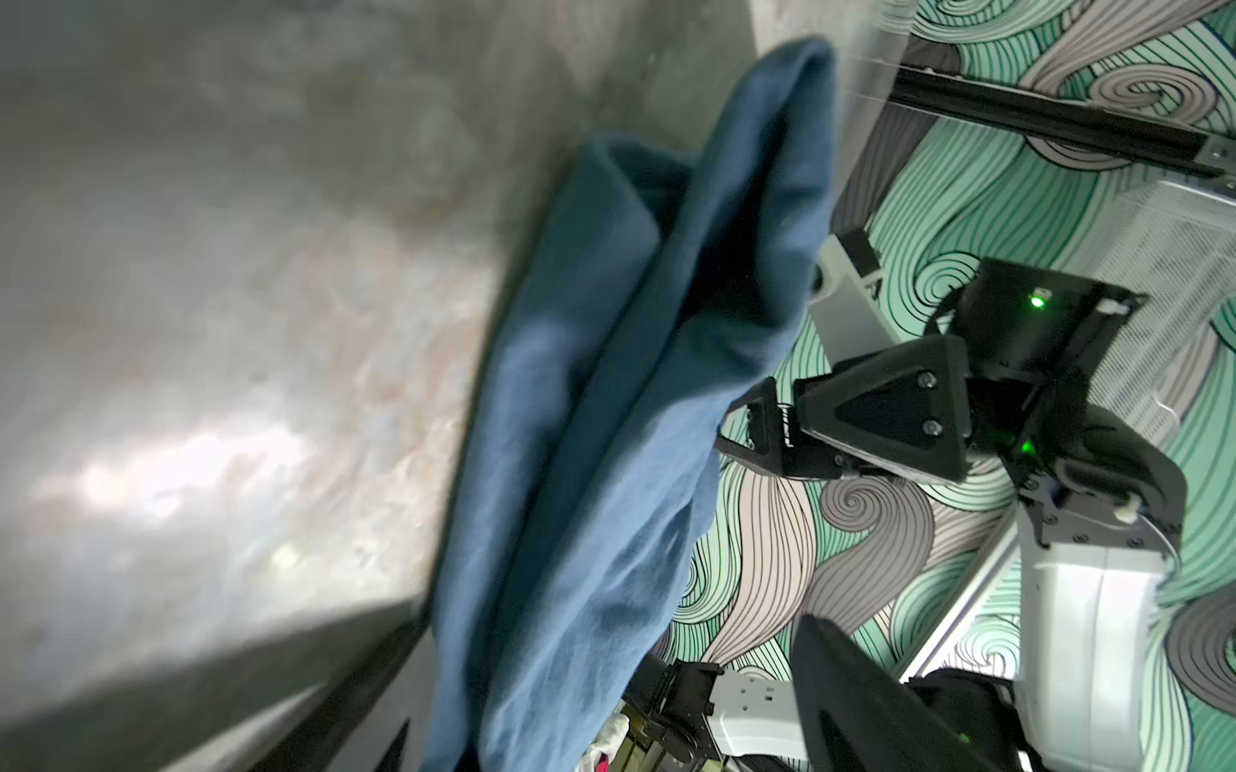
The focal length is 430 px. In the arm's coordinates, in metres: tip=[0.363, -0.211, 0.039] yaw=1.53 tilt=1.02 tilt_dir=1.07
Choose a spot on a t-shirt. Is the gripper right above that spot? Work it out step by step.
T-shirt: pixel (602, 414)
Where the gripper would land: (505, 550)
Offset right in the picture ≈ 0.022 m
Offset up in the picture ≈ 0.039 m
Picture right, in the arm's axes = (cos(yaw), sin(yaw)) = (cos(1.53), sin(1.53)) = (0.041, 0.999)
Picture up, in the arm's axes = (-sin(yaw), cos(yaw)) = (-0.999, 0.041)
Move = offset right × picture right + offset up × picture up = 0.022 × (0.041, 0.999) + 0.039 × (-0.999, 0.041) = (-0.038, 0.024) m
Goal = tip + move = (0.363, -0.211) + (-0.038, 0.024) = (0.325, -0.187) m
Distance to move = √((-0.038)² + 0.024²) = 0.045 m
Lined up (within 0.02 m)? 0.045 ≥ 0.02, so no
